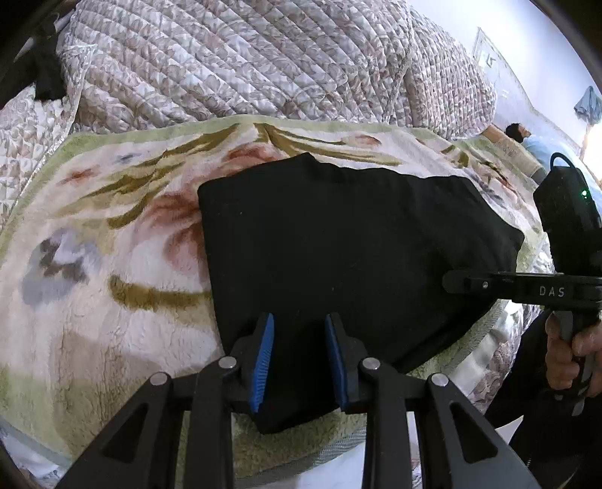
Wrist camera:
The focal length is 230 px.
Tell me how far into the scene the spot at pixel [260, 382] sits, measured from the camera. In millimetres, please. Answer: 75 millimetres
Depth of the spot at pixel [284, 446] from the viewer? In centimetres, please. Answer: 8.4 centimetres
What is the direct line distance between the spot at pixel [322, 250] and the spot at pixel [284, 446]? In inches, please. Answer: 4.8 inches
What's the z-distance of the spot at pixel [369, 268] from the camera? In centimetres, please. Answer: 15.4 centimetres
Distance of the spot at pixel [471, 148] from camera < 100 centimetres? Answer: yes
